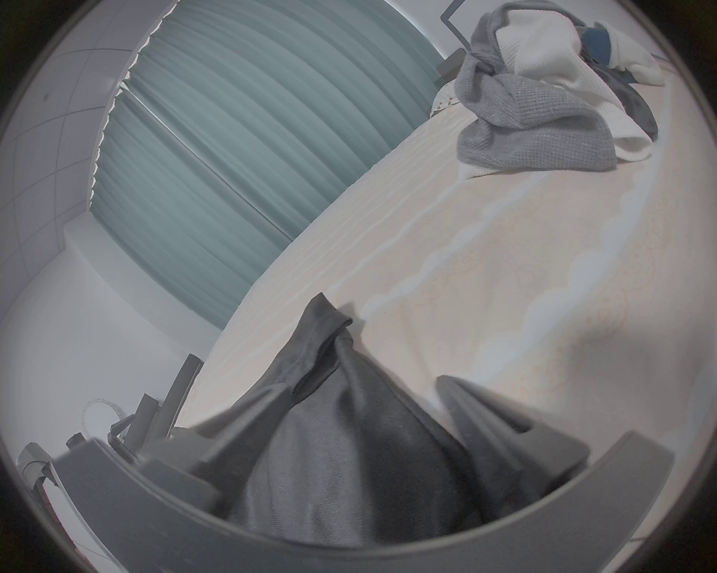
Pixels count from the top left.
(1) How far back from the lens is the spot at pixel 314,152? In inches, please. A rough figure will do. Leave out the unit.
Solution: 44
(2) How far off is the spot at pixel 232,293 from whoever took this picture? In inches, please. A rough figure will do. Leave out the unit.
Solution: 71
(3) So how far is the spot at pixel 511,242 from the spot at pixel 423,287? In inches, please. A rough figure will do. Leave out the unit.
Solution: 2
(4) Quick one: depth of the spot at pixel 243,263? In inches, please. A rough figure will do. Leave out the unit.
Solution: 63
(5) Range to the spot at pixel 416,291? In inches, please. A rough figure will do. Leave out the unit.
Solution: 5
